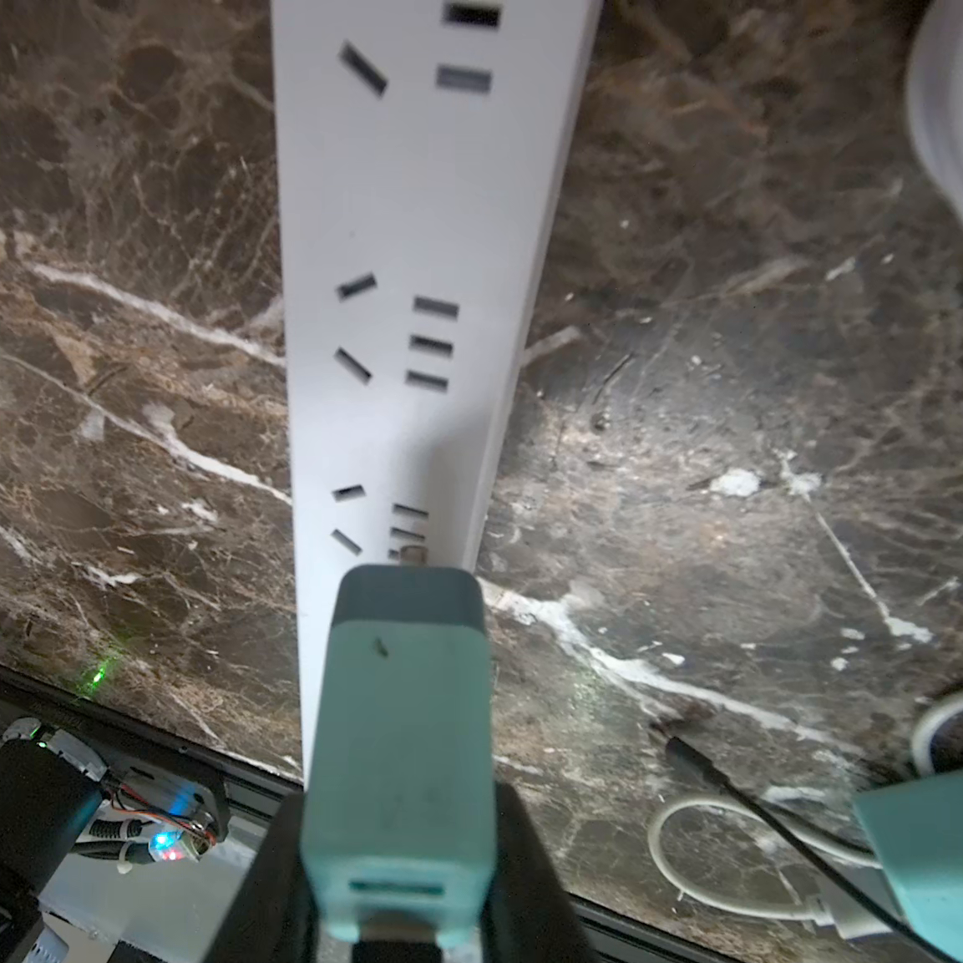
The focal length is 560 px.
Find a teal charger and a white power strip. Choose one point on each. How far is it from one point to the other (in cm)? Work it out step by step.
Teal charger: at (398, 823), depth ~ 7.1 cm
White power strip: at (427, 98), depth ~ 7.7 cm
Offset in the image plane ~ 9.0 cm
Depth offset = 7.7 - 7.1 = 0.6 cm
Distance = sqrt(offset in the image plane**2 + depth offset**2) = sqrt(9.0**2 + 0.6**2) = 9.0 cm
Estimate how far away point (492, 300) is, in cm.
9.0
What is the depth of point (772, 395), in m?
0.114
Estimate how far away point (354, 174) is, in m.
0.086
